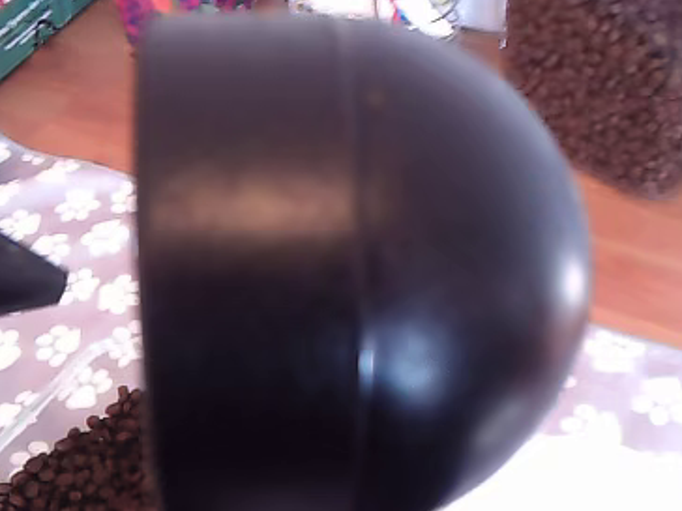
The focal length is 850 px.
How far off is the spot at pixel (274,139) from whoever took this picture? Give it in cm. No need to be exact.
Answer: 6 cm.
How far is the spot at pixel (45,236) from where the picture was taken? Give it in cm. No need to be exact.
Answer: 62 cm.
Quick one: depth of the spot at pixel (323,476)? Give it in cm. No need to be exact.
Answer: 6 cm.
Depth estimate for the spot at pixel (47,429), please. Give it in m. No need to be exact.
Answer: 0.51 m.
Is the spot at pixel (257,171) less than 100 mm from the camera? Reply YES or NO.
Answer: YES.
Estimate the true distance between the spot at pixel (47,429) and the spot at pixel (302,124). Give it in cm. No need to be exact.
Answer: 49 cm.
